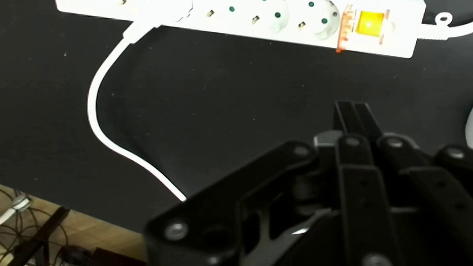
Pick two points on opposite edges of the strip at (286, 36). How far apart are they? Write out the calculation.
True size ~ 32.4 cm
Endpoints: (59, 10), (413, 52)
Size in pixels = sqrt((413 - 59)**2 + (52 - 10)**2) = 356 px
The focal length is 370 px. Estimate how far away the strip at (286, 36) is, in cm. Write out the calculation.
Distance = focal length * true size / size in pixels = 370 * 32.4 / 356 = 33.7 cm
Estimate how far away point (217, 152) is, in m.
0.447
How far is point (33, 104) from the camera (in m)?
0.451
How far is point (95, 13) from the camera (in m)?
0.347
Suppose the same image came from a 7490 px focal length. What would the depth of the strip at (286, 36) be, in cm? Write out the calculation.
Distance = focal length * true size / size in pixels = 7490 * 32.4 / 356 = 681.7 cm
